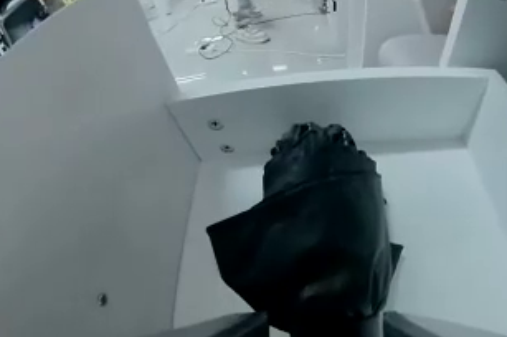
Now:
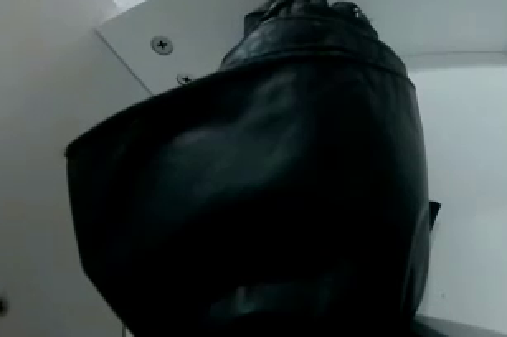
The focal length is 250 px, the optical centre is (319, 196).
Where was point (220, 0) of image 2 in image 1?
[261, 104]
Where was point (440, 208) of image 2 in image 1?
[402, 249]
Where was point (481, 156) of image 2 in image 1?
[433, 214]
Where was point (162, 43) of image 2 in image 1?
[215, 123]
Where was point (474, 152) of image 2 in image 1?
[429, 212]
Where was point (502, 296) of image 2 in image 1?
[447, 305]
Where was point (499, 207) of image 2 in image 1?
[444, 248]
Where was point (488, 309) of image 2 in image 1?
[437, 314]
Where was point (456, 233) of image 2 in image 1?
[415, 265]
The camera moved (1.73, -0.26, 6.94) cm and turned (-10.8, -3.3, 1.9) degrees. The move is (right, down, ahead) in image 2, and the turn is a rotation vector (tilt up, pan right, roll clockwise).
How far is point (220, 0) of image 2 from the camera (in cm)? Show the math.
In image 1: (261, 104)
Lens distortion: too large to triangulate
Estimated depth ≈ 11.3 cm
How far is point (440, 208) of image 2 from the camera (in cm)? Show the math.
In image 1: (402, 249)
Lens distortion: too large to triangulate
Estimated depth ≈ 12.1 cm
